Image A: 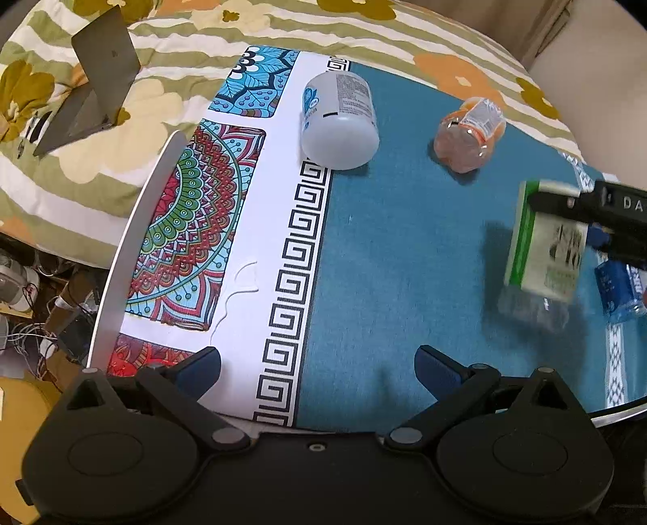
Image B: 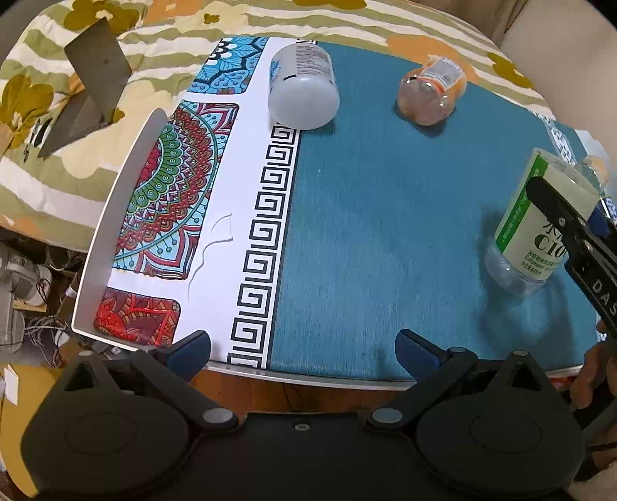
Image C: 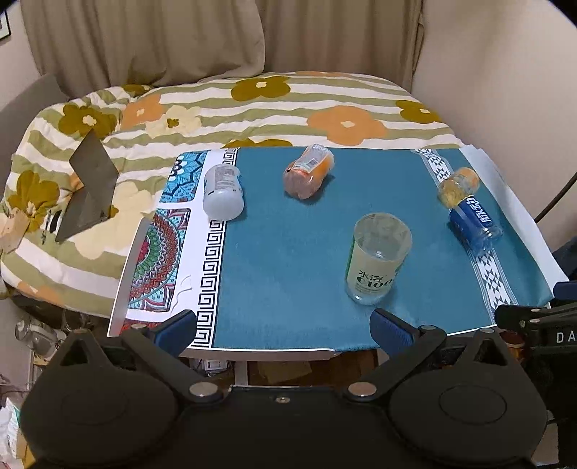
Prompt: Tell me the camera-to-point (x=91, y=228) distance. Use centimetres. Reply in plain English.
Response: Approximately 63.8 cm.

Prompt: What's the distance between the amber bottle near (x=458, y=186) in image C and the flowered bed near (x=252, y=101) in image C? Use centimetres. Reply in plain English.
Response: approx 89.6 cm

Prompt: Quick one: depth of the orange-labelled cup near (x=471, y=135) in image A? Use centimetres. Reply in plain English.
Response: Somewhere near 22.2 cm.

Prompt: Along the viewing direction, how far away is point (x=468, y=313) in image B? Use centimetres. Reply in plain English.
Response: It's roughly 20.8 cm from the lens.

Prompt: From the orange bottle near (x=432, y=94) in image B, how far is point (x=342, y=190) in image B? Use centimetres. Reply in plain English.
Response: roughly 13.4 cm

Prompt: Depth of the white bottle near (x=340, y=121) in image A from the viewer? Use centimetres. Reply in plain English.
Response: I'd estimate 19.7 cm.

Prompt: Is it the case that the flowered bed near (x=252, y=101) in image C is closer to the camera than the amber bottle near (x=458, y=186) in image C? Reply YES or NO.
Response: NO

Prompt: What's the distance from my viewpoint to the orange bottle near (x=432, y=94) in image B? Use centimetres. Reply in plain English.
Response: That's 21.6 cm.

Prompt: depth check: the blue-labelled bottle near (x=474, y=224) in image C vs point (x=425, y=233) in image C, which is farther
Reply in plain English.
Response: Farther: point (x=425, y=233) in image C

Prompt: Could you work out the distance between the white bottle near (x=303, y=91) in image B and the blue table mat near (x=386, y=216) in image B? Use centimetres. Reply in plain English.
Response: Roughly 12.3 cm in a straight line.

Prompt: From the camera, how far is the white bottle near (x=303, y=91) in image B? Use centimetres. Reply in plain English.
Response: It's 20.0 cm away.

